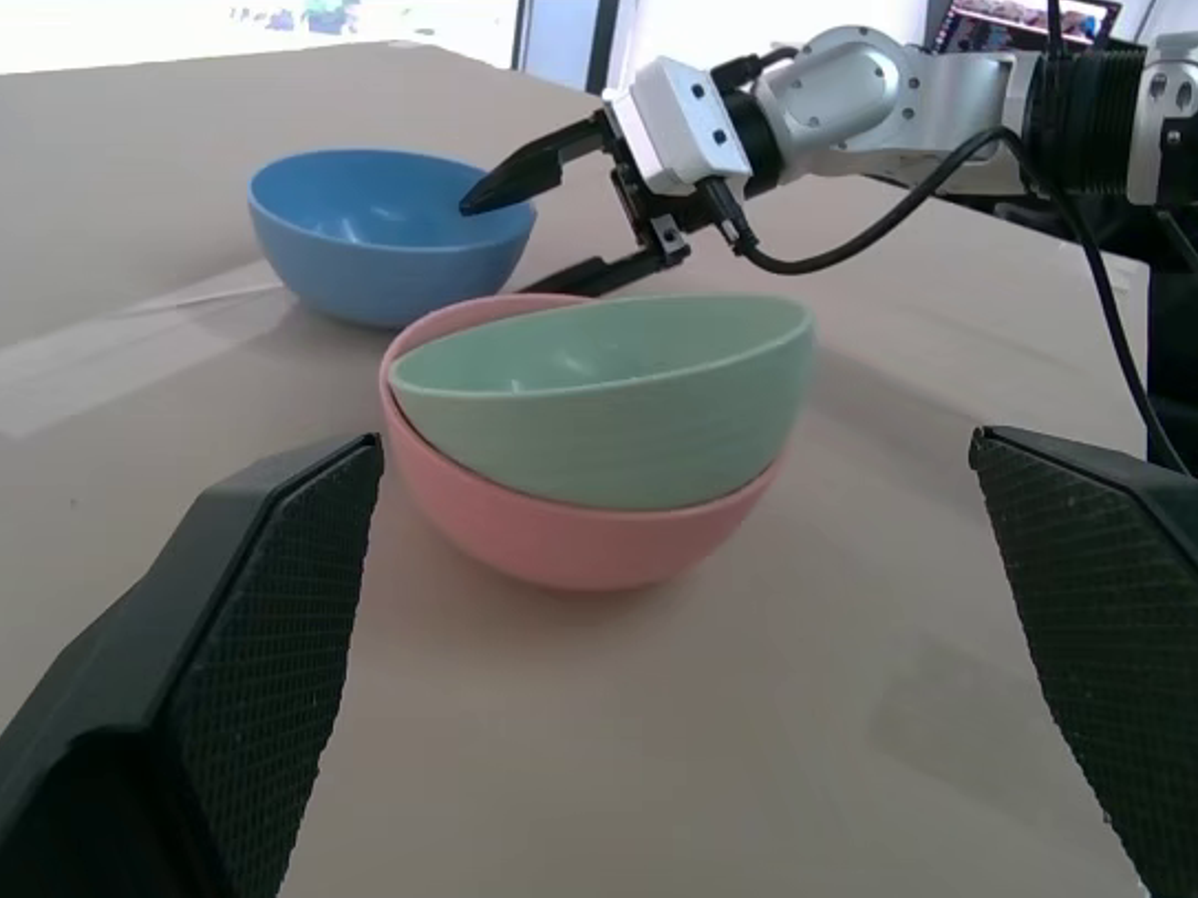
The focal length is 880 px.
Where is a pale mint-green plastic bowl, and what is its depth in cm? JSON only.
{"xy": [627, 402], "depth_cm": 22.8}
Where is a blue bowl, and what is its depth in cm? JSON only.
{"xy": [407, 252], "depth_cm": 38.6}
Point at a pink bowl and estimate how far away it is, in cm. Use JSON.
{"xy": [548, 543], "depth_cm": 25.2}
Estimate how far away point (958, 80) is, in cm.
38.1
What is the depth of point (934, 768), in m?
0.246
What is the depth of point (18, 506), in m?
0.283
